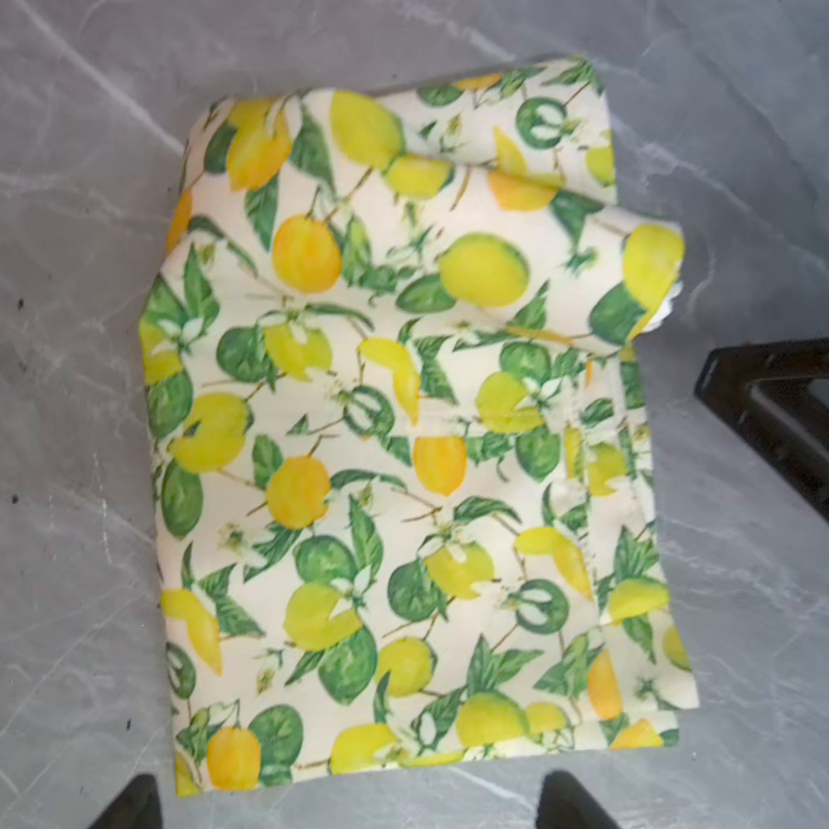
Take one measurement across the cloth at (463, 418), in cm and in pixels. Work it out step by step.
Actual span ≈ 18.4 cm
Edges: (153, 445), (643, 403)
Span in the image = √((643 - 153)² + (445 - 403)²) = 492 px
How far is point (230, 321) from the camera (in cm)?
18.7
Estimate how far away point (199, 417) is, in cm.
19.0
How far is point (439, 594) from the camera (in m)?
0.203
